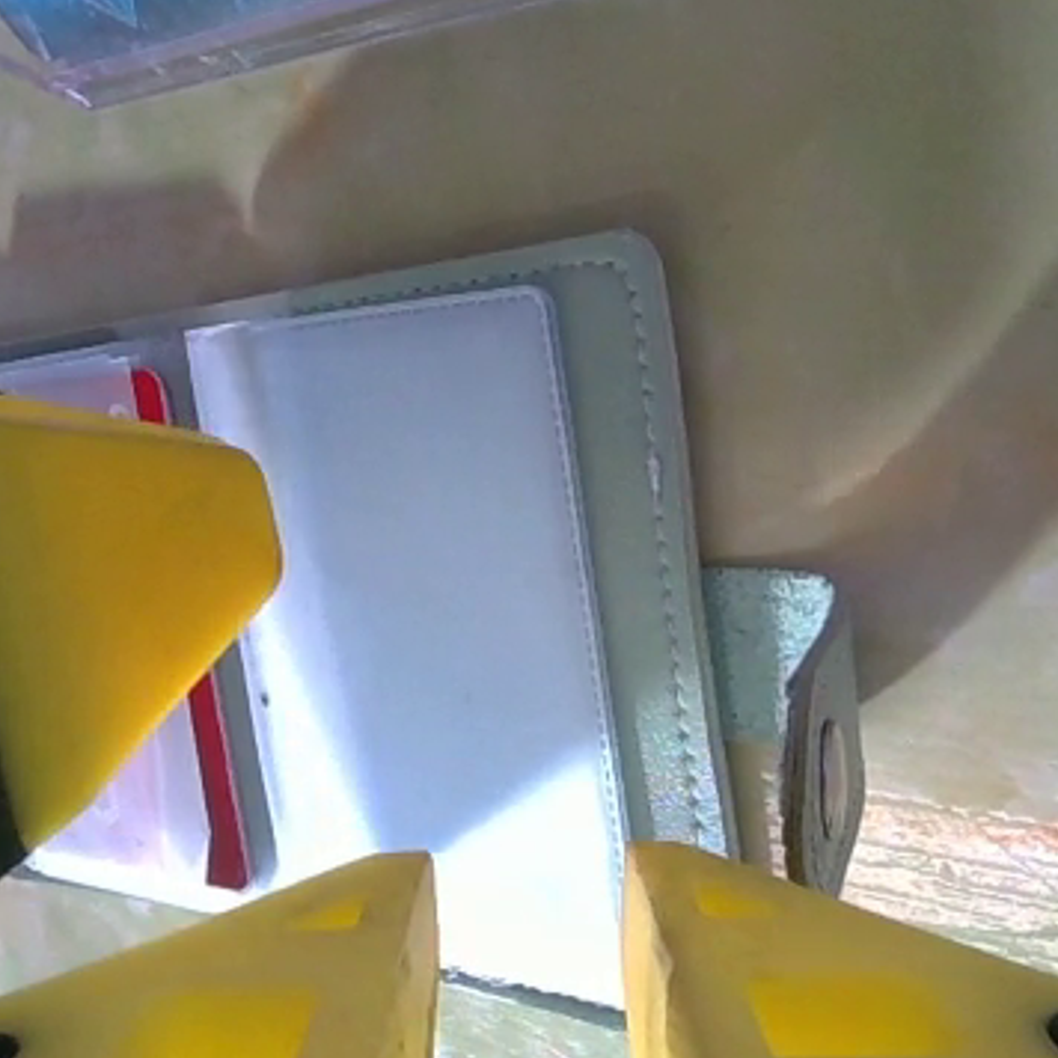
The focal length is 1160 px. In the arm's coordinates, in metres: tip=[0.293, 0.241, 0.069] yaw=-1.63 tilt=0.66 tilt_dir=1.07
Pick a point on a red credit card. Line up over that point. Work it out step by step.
Red credit card: at (227, 806)
Going straight down, the gripper lands at: (791, 688)
Gap right in the picture ≈ -0.089 m
Gap up in the picture ≈ -0.034 m
Picture right, in the arm's axes = (cos(yaw), sin(yaw)) = (cos(-1.63), sin(-1.63)) = (-0.059, -0.998)
Picture up, in the arm's axes = (-sin(yaw), cos(yaw)) = (0.998, -0.059)
Move = gap right · picture right + gap up · picture up = -0.089 · (-0.059, -0.998) + (-0.034) · (0.998, -0.059) = (-0.029, 0.091) m
Goal = tip + move = (0.293, 0.241) + (-0.029, 0.091) = (0.264, 0.332) m
Distance to move = √((-0.029)² + 0.091²) = 0.096 m
Lined up to begin with (within 0.02 m)? 0.096 ≥ 0.02, so no
